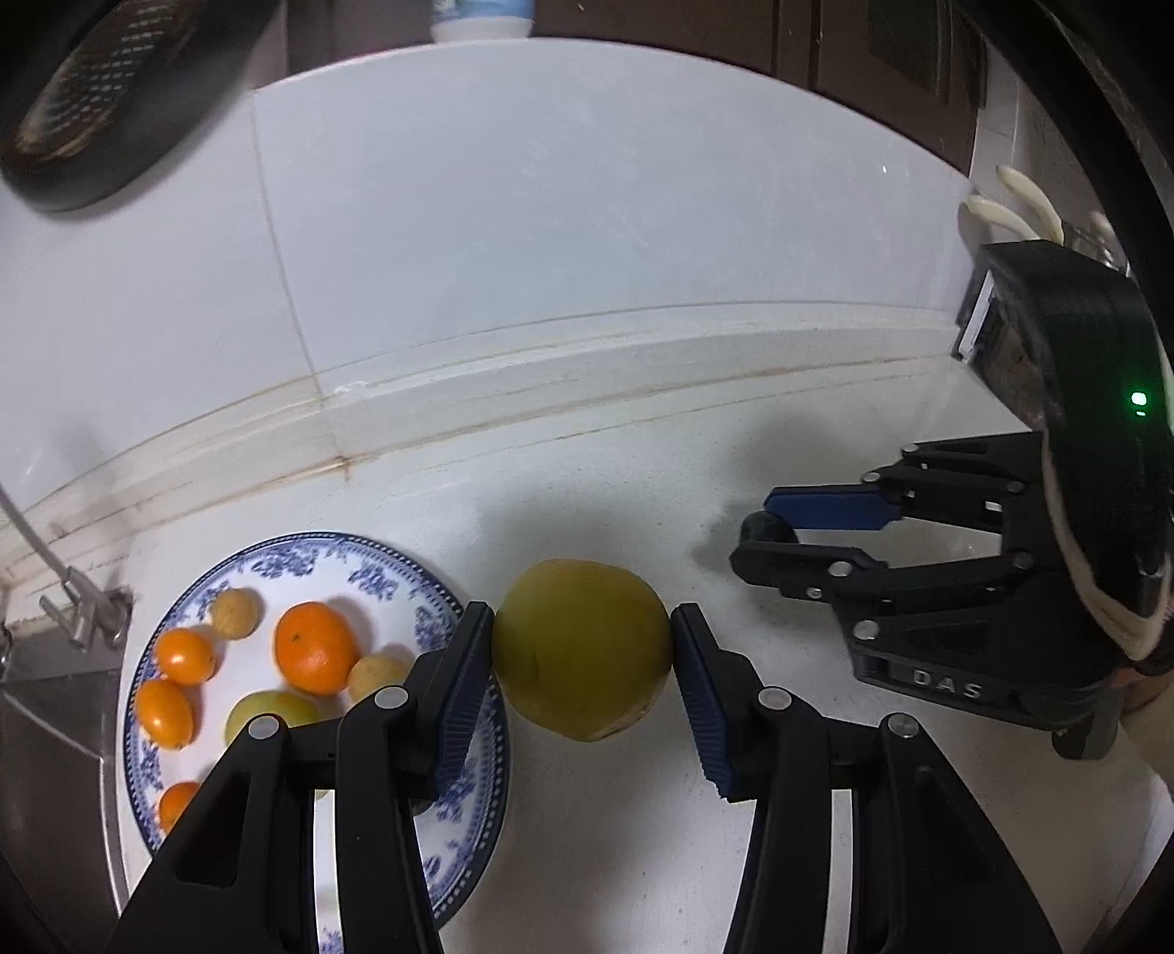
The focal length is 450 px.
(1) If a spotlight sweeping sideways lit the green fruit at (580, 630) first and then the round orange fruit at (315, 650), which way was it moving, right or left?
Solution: Left.
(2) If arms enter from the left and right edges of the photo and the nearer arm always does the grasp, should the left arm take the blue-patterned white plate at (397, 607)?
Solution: Yes.
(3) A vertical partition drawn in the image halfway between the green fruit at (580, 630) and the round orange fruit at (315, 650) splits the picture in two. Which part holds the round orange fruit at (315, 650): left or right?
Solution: Left.
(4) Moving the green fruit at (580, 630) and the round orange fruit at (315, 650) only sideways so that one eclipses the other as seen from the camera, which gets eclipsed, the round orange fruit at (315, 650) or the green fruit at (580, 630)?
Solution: The round orange fruit.
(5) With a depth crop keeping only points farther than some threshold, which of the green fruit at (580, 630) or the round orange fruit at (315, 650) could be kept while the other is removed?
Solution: The round orange fruit.
